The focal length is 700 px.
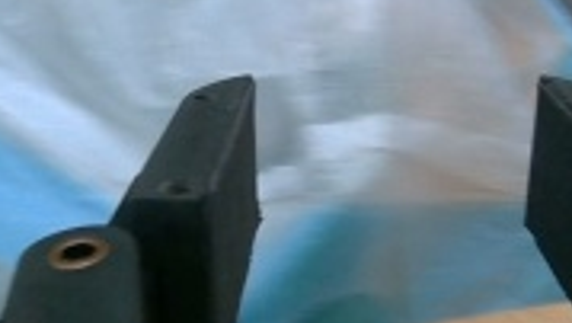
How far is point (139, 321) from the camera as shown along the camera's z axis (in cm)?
6.0

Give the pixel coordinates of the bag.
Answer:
(186,30)

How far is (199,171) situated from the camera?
0.250 feet

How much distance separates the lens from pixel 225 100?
0.312ft

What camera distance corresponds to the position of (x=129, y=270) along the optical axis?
0.215 ft
